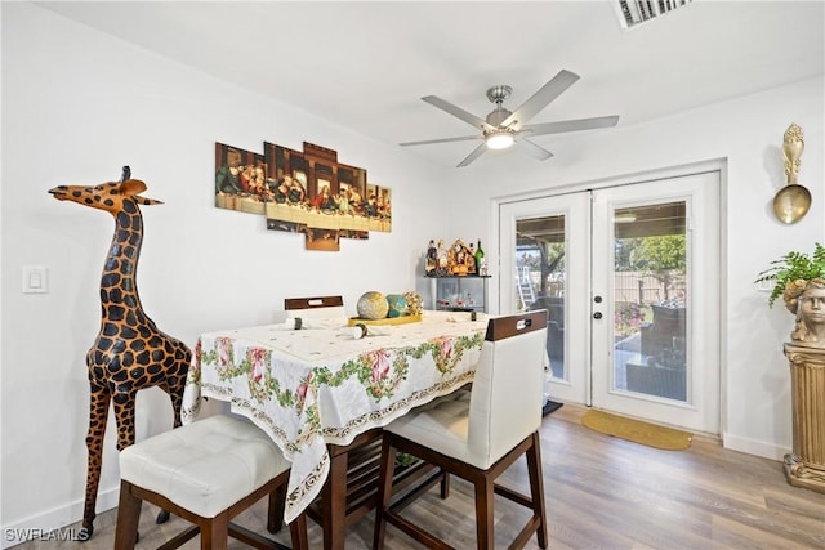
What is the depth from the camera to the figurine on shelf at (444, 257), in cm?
366.6
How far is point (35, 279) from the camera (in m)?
1.71
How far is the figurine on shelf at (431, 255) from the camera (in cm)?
374.8
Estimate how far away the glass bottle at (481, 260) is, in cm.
370.2
